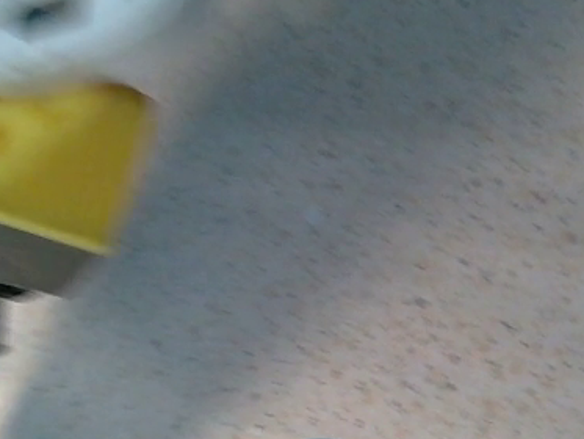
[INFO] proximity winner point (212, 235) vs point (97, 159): Point (97, 159).
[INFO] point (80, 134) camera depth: 123 mm.
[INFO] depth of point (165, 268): 355 mm.
